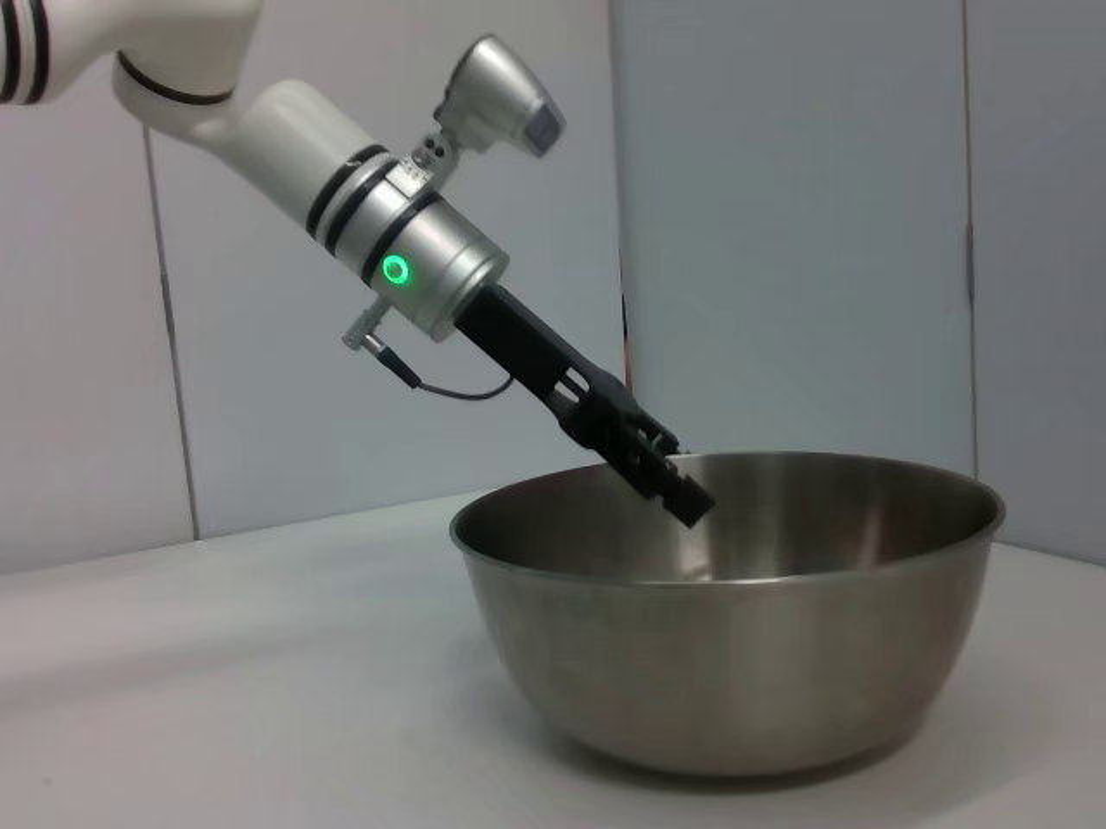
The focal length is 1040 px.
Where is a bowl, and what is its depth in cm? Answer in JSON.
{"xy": [743, 638], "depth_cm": 33.6}
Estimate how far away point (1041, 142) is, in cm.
59.1
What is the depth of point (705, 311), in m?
0.893
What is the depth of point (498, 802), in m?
0.382
